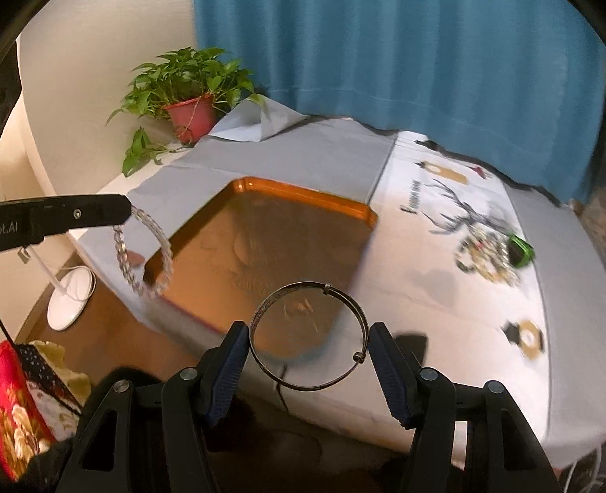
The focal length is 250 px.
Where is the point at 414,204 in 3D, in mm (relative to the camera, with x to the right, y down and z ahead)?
(187, -72, 378)

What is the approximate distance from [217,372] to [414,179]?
1.584ft

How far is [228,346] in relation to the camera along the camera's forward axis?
0.092m

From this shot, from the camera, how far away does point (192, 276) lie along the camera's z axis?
0.921ft

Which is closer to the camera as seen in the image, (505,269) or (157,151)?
(505,269)

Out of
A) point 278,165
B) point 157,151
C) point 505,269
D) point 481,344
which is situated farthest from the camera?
point 157,151

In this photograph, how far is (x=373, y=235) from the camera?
1.053 feet

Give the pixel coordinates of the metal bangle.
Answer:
(309,335)

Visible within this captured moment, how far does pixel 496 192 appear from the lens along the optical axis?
0.431 m

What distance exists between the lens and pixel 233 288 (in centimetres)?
26.7

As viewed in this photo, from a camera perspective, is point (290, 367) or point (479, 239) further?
point (479, 239)

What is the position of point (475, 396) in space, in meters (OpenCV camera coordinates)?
(0.060, 0.051, 0.057)

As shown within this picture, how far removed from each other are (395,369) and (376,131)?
70.6cm

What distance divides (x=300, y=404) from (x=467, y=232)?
344mm

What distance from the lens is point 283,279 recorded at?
27.5 centimetres

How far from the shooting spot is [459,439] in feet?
0.453

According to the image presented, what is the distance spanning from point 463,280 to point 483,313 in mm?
52

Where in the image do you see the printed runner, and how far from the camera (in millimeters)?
(426, 246), 307 millimeters

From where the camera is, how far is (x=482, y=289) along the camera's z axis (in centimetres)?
25.0
